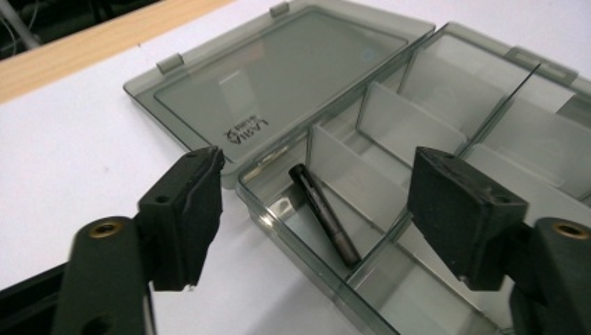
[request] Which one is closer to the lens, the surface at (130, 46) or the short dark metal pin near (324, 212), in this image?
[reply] The short dark metal pin near (324, 212)
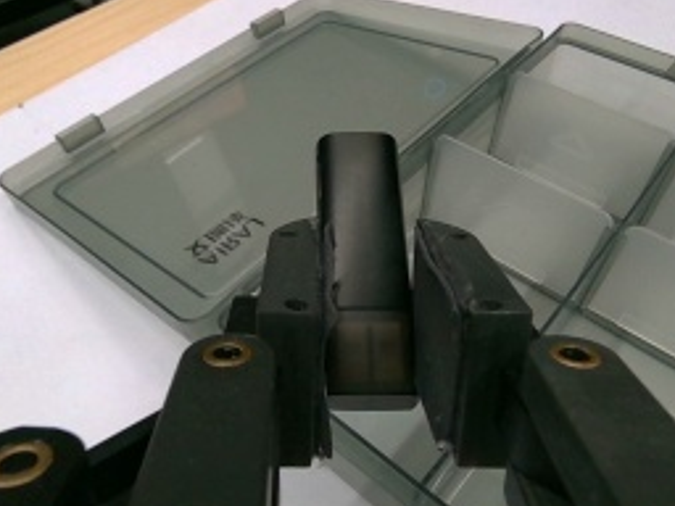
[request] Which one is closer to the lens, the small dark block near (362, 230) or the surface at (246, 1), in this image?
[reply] The small dark block near (362, 230)
